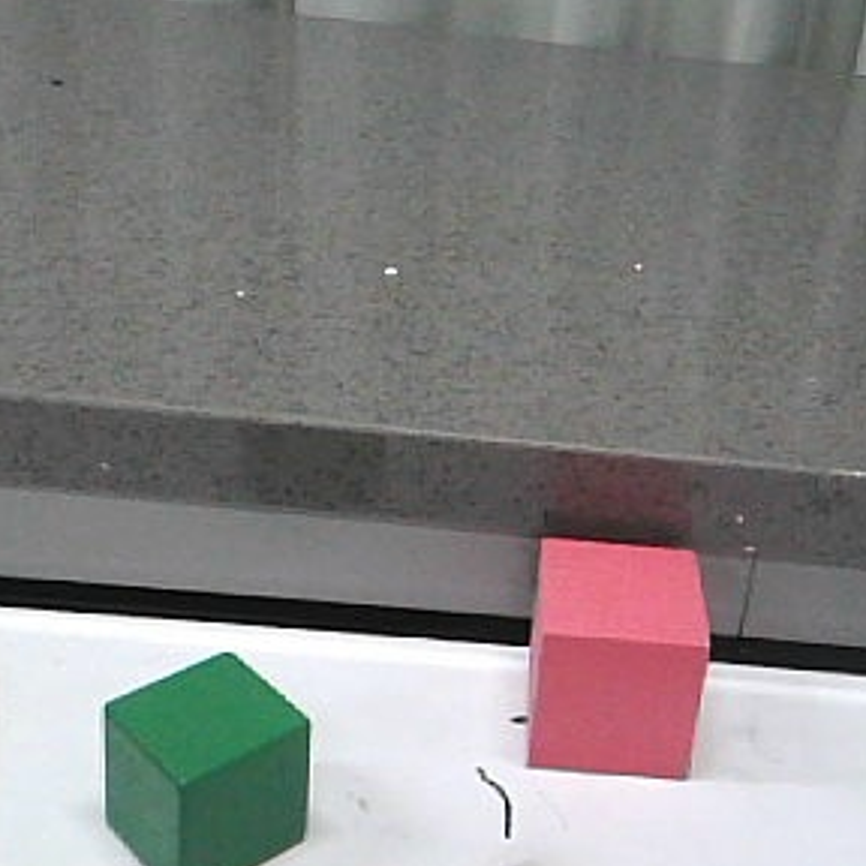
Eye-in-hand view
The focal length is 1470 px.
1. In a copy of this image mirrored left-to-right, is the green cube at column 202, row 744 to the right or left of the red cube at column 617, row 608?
right
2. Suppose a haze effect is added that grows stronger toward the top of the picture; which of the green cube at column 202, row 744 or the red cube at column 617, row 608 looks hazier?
the red cube
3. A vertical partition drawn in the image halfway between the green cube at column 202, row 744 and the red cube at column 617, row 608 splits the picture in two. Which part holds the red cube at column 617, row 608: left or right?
right
